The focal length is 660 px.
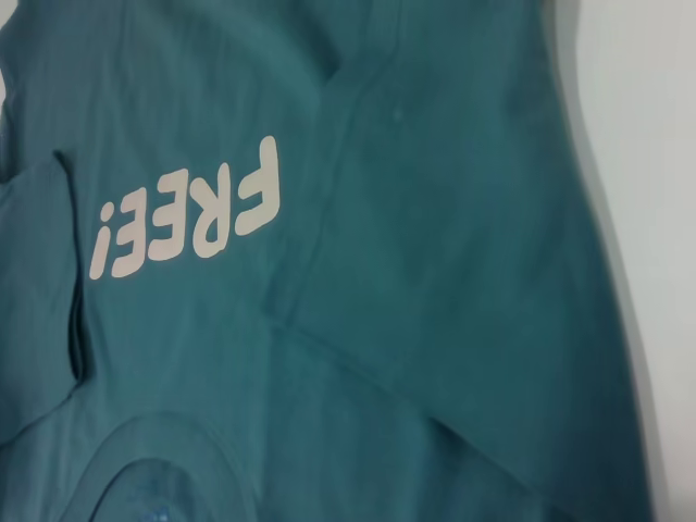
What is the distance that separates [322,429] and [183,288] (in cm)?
13.3

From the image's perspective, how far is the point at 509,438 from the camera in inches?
8.63

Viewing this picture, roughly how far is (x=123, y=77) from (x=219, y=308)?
213mm

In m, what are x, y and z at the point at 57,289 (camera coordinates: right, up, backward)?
(-0.204, -0.018, -0.456)

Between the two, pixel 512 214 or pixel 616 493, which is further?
pixel 512 214

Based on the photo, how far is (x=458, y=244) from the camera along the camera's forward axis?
0.250 metres

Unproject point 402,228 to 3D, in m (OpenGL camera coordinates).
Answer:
(0.020, 0.014, -0.268)

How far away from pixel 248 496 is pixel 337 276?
0.106 meters

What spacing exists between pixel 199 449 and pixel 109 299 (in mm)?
135

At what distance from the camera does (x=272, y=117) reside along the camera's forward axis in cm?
34.2

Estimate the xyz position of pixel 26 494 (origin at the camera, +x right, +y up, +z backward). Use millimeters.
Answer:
(-212, -149, -429)

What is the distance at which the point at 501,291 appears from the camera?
23.2cm

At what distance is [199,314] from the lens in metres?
0.350

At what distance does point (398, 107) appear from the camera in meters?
0.283

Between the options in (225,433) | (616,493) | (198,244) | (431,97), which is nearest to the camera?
(616,493)

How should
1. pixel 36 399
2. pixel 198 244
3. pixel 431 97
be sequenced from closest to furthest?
pixel 431 97 < pixel 198 244 < pixel 36 399

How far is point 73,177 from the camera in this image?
1.573 feet

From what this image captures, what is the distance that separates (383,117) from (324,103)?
3.8 cm

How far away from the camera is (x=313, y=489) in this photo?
272 millimetres

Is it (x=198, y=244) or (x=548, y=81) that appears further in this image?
(x=198, y=244)

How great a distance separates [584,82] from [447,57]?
0.198 ft

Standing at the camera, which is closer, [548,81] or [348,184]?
[548,81]

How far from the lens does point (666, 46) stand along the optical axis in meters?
0.219
